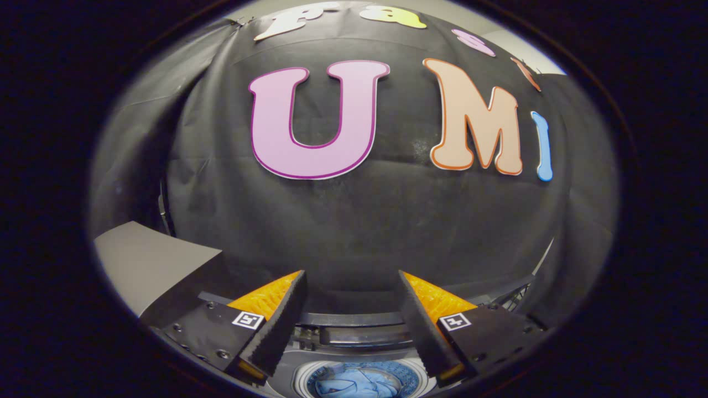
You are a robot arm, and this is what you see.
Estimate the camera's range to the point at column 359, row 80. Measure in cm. 26.4 centimetres
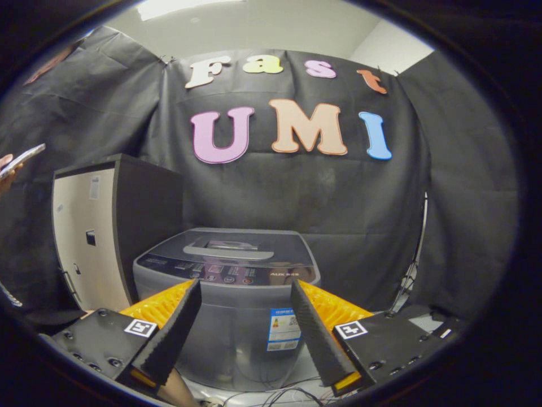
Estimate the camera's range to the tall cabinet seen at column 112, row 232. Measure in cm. 26.3 centimetres
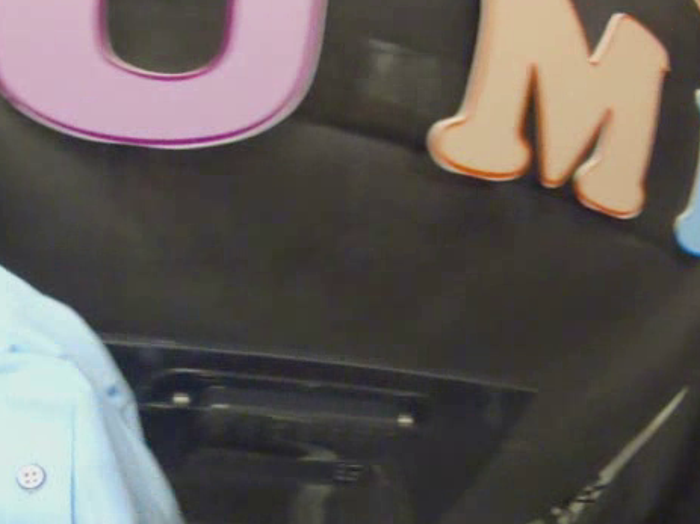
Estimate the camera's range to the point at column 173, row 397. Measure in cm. 26.1 centimetres
